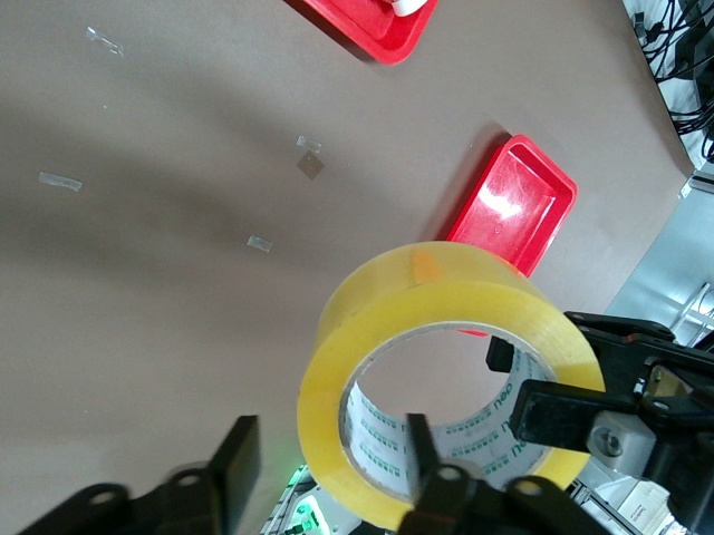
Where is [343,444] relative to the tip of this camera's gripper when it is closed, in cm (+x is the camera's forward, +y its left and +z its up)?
(3.5, -0.2, -1.7)

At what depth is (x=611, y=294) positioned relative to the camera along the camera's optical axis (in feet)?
4.02

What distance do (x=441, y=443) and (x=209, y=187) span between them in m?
0.36

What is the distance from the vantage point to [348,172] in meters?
0.55

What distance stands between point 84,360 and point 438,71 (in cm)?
54.9

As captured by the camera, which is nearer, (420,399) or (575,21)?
(575,21)

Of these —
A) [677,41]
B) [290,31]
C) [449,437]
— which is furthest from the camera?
[677,41]

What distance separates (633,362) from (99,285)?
47.3cm

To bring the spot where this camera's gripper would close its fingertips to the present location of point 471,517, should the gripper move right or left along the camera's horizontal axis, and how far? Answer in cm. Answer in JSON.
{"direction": "right", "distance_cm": 3.7}

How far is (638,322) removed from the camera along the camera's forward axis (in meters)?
0.25

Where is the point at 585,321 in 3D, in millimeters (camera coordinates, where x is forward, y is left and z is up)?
(250, -131, -29)

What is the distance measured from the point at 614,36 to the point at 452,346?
614mm

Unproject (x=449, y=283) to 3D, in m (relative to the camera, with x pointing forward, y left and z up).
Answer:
(0.172, -0.035, -0.005)

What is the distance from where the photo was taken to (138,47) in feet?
1.23

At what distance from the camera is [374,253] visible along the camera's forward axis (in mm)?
641

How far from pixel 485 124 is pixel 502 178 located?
0.361 ft

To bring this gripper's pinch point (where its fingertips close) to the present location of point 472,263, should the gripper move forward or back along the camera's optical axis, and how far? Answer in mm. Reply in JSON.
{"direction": "forward", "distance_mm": 30}

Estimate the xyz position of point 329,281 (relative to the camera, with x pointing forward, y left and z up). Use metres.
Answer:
(0.621, 0.044, -0.013)

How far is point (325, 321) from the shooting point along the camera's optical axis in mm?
208

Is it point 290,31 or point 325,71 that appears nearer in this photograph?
point 290,31

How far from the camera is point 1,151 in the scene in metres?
0.36

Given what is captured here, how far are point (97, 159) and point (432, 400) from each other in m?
0.77

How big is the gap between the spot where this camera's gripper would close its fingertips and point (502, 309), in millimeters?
83

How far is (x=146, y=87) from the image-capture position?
0.39 metres

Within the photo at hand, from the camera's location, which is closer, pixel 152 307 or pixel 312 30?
pixel 312 30

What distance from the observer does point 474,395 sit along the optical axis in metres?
1.03

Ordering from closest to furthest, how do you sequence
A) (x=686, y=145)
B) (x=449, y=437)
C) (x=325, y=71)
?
(x=449, y=437) → (x=325, y=71) → (x=686, y=145)
